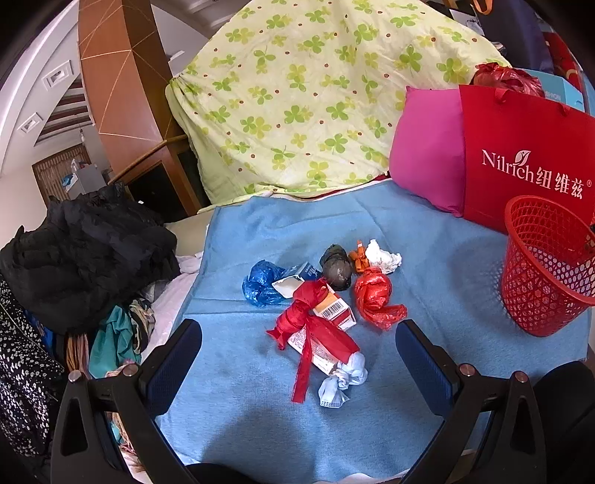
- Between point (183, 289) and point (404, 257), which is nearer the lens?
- I'd say point (404, 257).
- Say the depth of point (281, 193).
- Roughly 32 in from the viewpoint.
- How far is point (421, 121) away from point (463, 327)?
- ~22 in
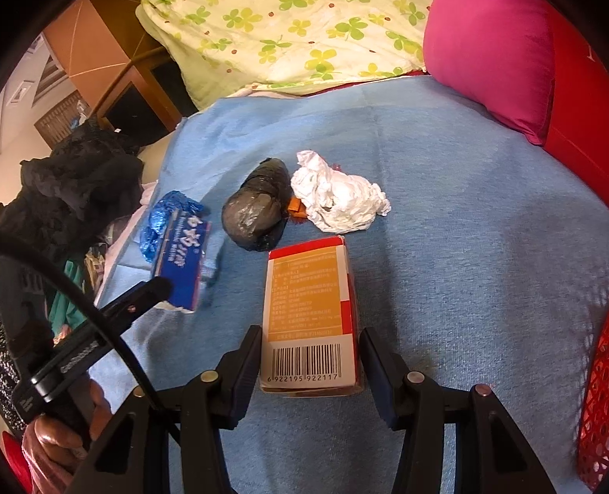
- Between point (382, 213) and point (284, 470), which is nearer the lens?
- I'd say point (284, 470).
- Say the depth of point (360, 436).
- Roughly 4 in from the viewpoint.
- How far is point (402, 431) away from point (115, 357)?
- ~14 in
